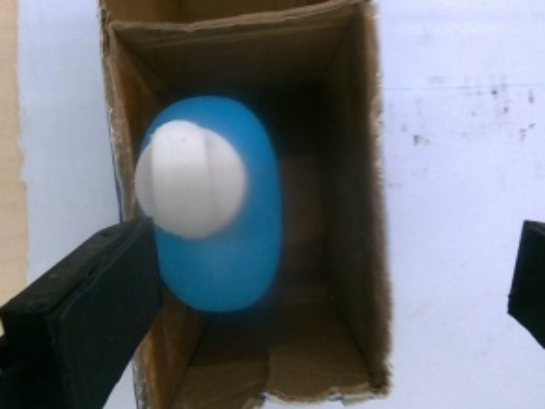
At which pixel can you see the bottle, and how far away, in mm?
(225, 255), 146 mm

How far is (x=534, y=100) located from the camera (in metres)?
0.315

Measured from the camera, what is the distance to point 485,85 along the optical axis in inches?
12.39

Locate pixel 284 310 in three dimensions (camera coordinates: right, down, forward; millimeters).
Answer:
(9, 74, 279)

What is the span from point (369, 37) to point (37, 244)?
29.7cm

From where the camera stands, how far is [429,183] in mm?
315

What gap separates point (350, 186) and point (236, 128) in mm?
72

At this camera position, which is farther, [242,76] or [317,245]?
[317,245]

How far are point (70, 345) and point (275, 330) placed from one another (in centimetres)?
18.9

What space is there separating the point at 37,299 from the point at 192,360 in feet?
0.546

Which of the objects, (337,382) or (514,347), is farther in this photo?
(514,347)

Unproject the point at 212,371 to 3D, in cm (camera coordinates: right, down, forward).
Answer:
(-2.9, 8.1, 19.5)

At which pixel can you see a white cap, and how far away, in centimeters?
[190,179], 11.4 centimeters

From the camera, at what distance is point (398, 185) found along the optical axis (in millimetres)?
315

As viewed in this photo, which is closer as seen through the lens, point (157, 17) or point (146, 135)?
point (146, 135)

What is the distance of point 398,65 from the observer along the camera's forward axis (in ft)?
1.029

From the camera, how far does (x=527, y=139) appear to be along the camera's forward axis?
316 millimetres

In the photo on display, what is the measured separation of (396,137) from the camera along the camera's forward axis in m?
0.314

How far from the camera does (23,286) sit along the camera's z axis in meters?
0.328
